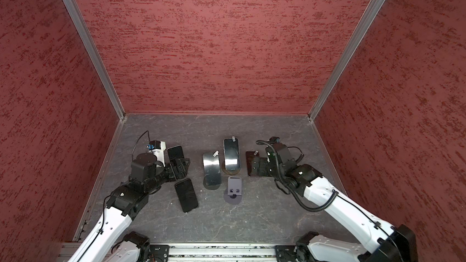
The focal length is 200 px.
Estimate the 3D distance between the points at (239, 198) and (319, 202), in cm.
43.4
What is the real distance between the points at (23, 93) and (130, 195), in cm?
45.7
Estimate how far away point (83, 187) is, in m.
0.902
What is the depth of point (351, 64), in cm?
94.5
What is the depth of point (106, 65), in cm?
101.5
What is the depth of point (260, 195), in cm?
91.5
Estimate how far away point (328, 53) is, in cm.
96.5
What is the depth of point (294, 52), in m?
0.951
